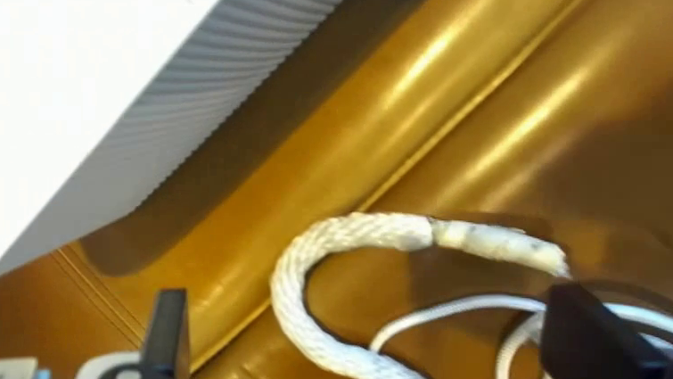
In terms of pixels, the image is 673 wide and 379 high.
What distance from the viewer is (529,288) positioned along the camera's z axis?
362 mm

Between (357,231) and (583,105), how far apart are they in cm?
12.8

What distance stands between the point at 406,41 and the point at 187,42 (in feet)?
0.518

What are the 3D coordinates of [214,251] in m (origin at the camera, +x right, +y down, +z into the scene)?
(-0.074, 0.037, 0.389)

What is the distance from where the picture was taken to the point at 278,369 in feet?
1.295

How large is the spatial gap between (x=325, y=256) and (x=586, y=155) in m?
0.145

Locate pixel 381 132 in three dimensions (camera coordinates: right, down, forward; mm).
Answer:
(23, -30, 363)

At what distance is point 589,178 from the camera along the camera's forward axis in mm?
350

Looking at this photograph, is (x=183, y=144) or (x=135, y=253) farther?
(x=135, y=253)

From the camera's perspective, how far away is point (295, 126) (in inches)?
14.69

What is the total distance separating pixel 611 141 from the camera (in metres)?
0.346

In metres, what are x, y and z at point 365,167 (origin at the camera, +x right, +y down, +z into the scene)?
(0.015, -0.012, 0.368)

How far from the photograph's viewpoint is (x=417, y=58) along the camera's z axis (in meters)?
0.353

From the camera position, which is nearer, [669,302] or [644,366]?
[644,366]

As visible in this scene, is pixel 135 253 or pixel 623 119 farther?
pixel 135 253

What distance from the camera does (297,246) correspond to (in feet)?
1.210

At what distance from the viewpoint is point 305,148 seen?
14.69 inches

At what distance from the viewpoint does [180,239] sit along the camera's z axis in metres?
0.393

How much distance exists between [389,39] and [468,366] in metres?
0.184

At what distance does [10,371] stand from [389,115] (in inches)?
10.87

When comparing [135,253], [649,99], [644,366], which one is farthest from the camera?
[135,253]

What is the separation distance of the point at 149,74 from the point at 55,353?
203 millimetres

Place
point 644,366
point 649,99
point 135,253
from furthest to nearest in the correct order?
point 135,253
point 649,99
point 644,366
